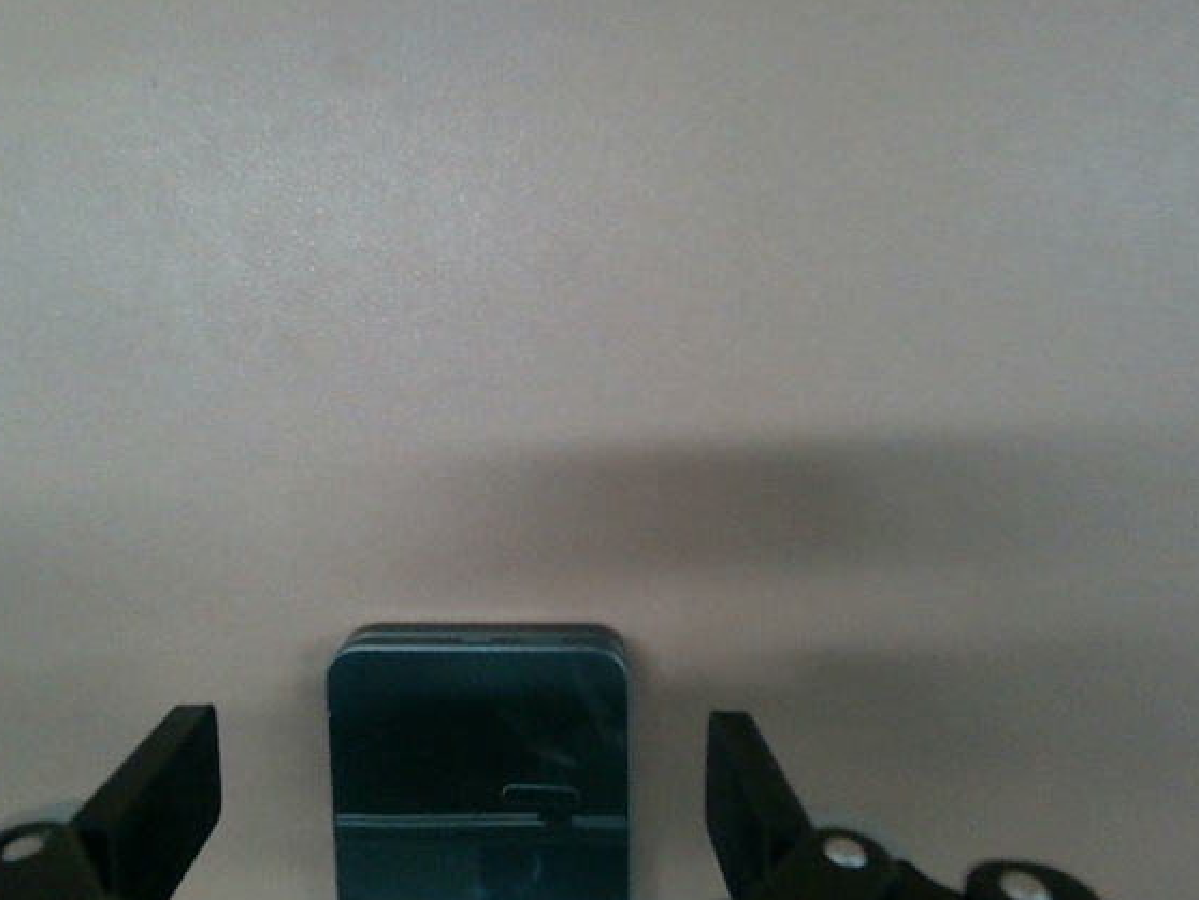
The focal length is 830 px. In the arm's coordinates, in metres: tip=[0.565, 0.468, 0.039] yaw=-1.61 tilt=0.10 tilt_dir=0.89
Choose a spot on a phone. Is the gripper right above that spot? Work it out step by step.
Phone: pixel (480, 737)
Spot straight below the gripper: (488, 678)
Gap right in the picture ~ -0.001 m
Gap up in the picture ~ -0.015 m
Picture right, in the arm's axes = (cos(yaw), sin(yaw)) = (cos(-1.61), sin(-1.61)) = (-0.039, -0.999)
Picture up, in the arm's axes = (-sin(yaw), cos(yaw)) = (0.999, -0.039)
Move = gap right * picture right + gap up * picture up = -0.001 * (-0.039, -0.999) + (-0.015) * (0.999, -0.039) = (-0.015, 0.002) m
New position = tip + move = (0.565, 0.468) + (-0.015, 0.002) = (0.550, 0.470) m
Length of the move = sqrt((-0.015)**2 + 0.002**2) = 0.015 m
Lined up (within 0.02 m)? 0.015 < 0.02, so yes
